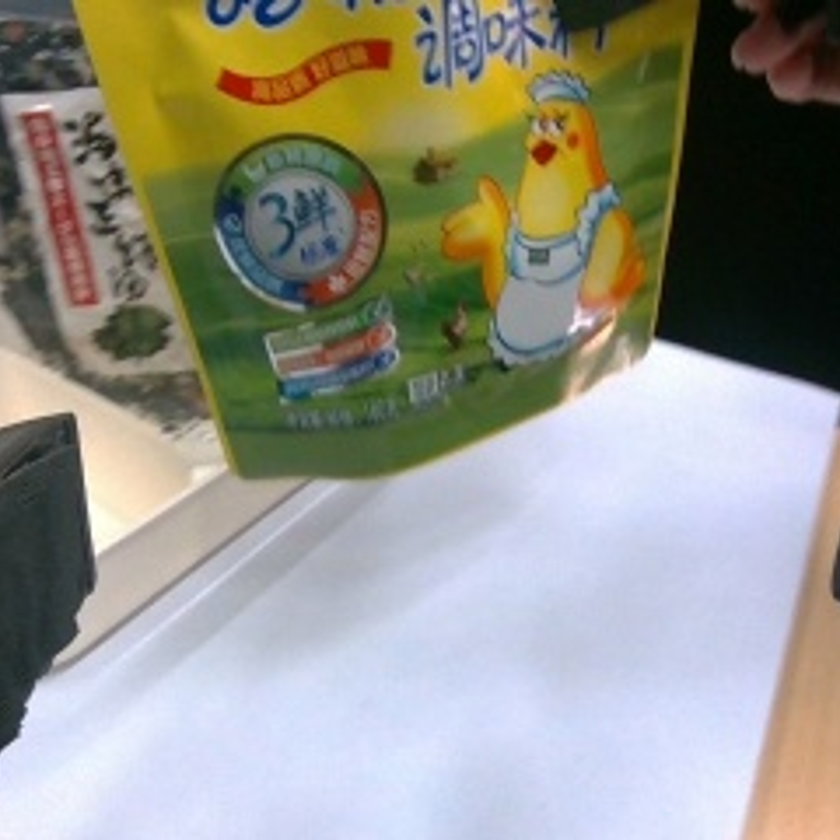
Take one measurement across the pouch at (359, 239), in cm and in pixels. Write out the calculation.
Actual size ~ 15.7 cm
Edge pixels: (152, 239), (666, 239)
Apparent size = 666 - 152 = 514 px
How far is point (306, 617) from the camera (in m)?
0.307
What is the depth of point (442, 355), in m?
0.231
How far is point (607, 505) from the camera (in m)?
0.383
